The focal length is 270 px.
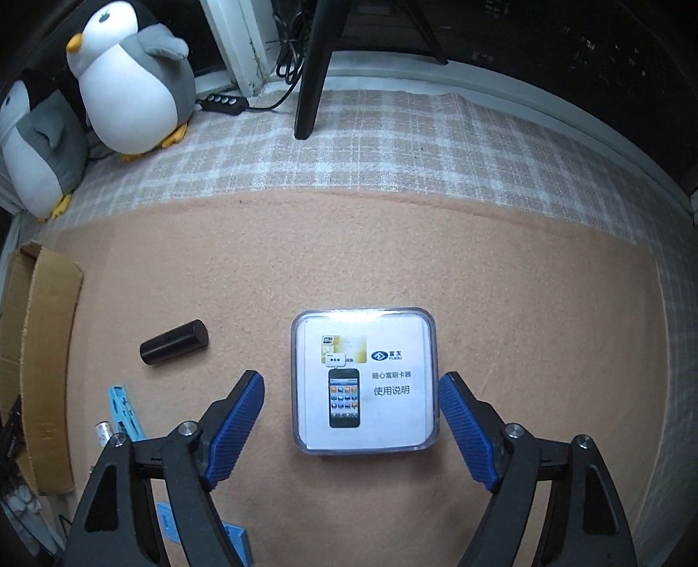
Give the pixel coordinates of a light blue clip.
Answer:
(124,412)

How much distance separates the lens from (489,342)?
0.472 feet

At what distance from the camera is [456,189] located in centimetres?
17.3

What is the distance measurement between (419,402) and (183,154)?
28.9cm

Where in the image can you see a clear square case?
(362, 380)

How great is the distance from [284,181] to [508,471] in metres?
0.21

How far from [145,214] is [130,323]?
10.0cm

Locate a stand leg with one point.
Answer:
(314,70)

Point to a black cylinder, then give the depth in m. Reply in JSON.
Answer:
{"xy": [175, 343], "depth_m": 0.136}

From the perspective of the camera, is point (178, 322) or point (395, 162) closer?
point (178, 322)

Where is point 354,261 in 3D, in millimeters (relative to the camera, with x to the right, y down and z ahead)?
(2, -24, 159)

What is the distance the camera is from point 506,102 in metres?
0.21

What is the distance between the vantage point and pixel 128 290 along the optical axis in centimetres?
16.3

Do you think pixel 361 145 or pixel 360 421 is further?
pixel 361 145

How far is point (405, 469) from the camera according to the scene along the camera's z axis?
12.8 centimetres

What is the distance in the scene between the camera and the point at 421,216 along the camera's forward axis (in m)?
0.17

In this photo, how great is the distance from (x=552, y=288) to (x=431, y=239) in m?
0.10

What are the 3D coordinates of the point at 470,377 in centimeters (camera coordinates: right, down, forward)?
(6.9, 4.3, 13.9)

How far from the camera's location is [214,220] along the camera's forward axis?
173 mm

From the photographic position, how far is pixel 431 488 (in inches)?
4.86

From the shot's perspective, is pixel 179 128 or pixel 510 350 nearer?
pixel 510 350
